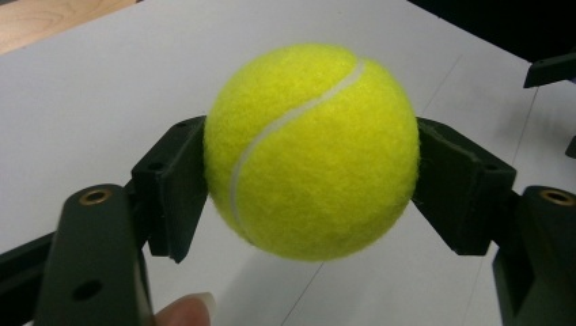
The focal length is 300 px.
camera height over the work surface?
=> 0.189 metres
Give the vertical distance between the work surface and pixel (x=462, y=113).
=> 0.000 metres
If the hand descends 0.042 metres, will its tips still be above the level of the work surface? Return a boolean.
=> True
